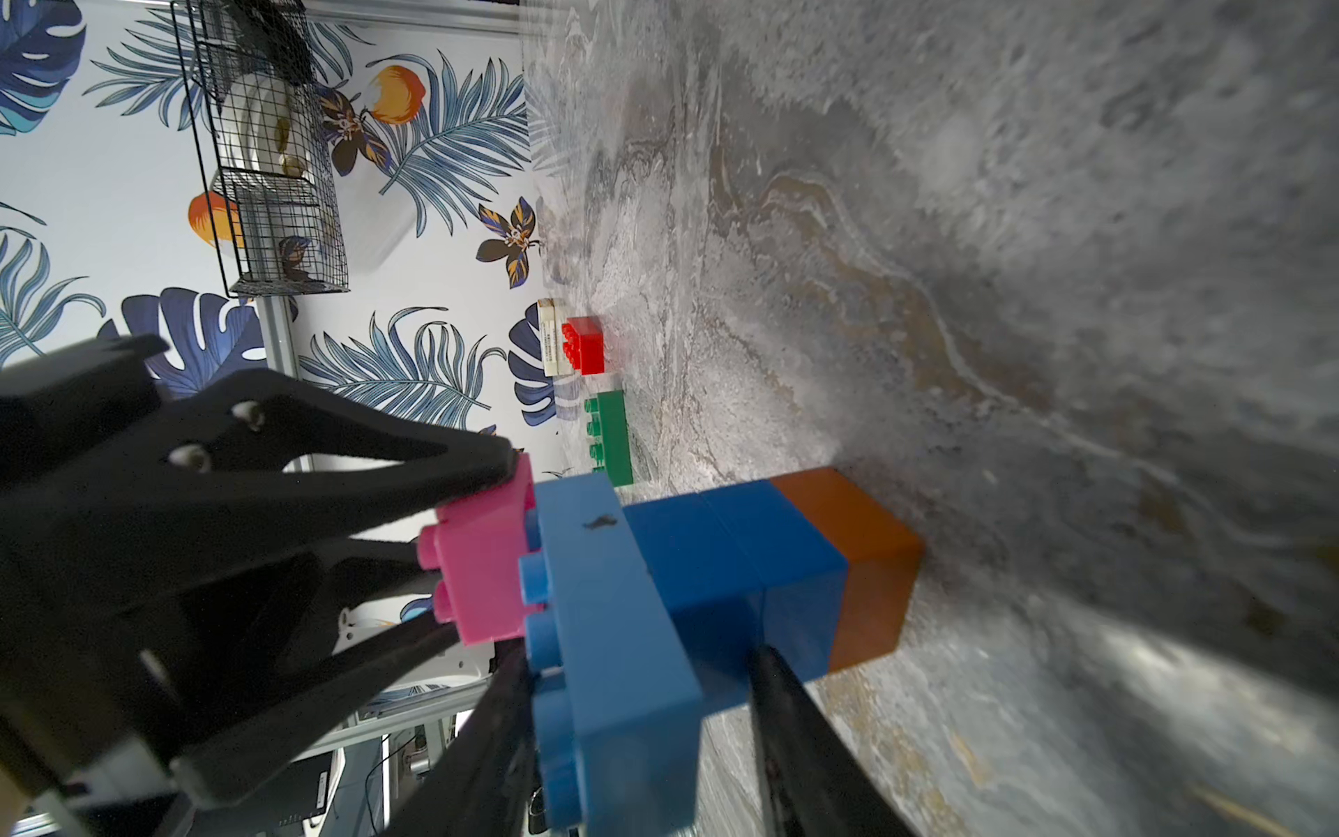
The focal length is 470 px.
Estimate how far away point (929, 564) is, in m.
0.10
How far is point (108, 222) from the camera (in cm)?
59.7
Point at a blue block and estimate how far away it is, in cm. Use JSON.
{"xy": [621, 704], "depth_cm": 6.4}
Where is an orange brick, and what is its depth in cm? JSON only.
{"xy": [881, 547], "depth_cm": 9.7}
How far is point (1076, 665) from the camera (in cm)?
7.4
